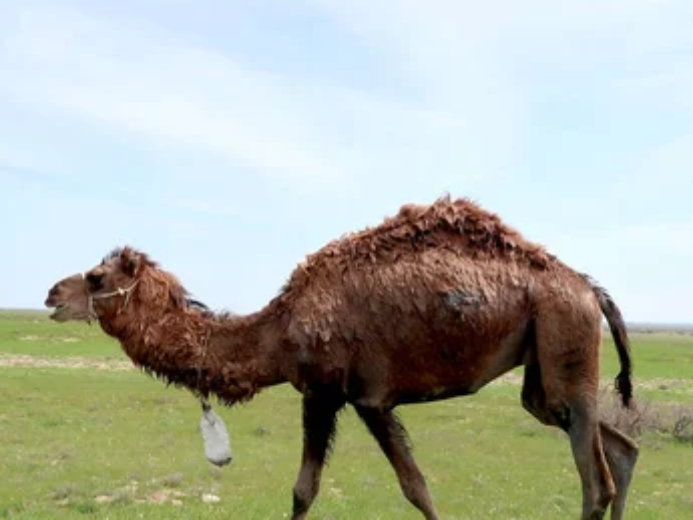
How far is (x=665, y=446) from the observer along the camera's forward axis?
94.6ft

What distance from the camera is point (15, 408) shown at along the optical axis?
3267 cm

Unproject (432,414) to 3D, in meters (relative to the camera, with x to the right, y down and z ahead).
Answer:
(3.26, 5.87, 34.67)

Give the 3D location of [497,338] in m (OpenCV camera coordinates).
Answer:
(1.30, 0.68, 7.96)

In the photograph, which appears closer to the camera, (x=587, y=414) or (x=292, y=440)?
(x=587, y=414)

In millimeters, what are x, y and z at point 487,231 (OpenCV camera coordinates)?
(1249, -245, 8286)

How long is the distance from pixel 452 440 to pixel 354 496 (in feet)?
32.1

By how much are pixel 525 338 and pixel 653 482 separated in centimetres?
1657

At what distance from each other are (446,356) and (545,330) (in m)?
0.86

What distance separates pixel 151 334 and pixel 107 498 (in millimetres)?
11433

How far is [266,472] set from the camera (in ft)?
71.4

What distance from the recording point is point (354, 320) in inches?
313

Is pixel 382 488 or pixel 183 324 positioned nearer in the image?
pixel 183 324

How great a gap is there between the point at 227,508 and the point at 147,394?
23.4 metres

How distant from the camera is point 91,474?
21082 mm

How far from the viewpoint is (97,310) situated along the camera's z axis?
320 inches

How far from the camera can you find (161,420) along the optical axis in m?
30.9

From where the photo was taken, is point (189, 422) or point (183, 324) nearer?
point (183, 324)

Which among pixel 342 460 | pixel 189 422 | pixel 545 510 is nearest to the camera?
pixel 545 510

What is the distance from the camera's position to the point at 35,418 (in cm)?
3062

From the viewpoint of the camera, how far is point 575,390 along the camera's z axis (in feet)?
26.1

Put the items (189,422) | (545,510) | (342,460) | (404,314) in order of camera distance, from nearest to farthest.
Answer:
(404,314) → (545,510) → (342,460) → (189,422)

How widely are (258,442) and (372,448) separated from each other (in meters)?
3.35
